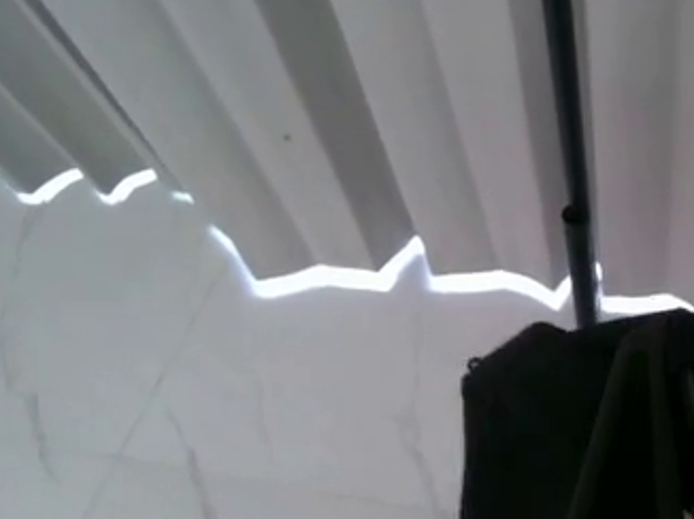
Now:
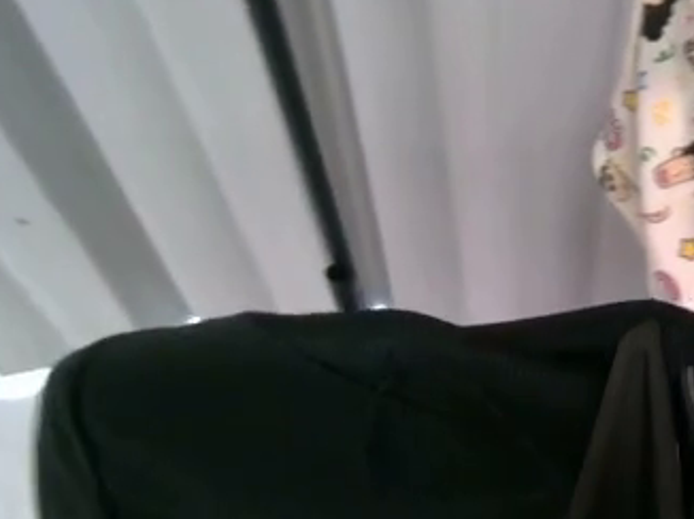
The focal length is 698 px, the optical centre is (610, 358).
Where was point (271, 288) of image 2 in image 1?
[486, 216]
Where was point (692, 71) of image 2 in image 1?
out of view
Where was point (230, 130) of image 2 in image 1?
[469, 60]
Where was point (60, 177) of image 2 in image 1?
[319, 101]
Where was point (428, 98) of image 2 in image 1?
[666, 32]
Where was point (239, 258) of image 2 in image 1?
[462, 187]
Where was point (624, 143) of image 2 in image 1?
out of view
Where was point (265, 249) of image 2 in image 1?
[486, 180]
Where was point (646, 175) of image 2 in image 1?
out of view
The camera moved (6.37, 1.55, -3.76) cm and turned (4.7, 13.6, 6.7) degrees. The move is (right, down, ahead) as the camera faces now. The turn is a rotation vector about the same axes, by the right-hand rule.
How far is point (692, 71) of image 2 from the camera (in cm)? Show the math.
Same point in image 1: out of view, so can't triangulate
Estimated depth ~ 64.3 cm
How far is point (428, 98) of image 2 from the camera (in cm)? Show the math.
Same point in image 1: (666, 32)
Lens distortion: small
Without the rotation = (666, 32) rotated by (-4.7, -13.6, -6.7) degrees = (466, 100)
Disparity in x = 466 - 428 = 38 px
Pixels from centre = 466 - 610 = -144 px
Depth = (focal length * move right - pixels from centre * move ahead) / disparity = (698 * 6.37 - (-144) * (-3.76)) / 38 = (4446.26 - 541.44) / 38 = 3904.82 / 38 = 102.8 cm
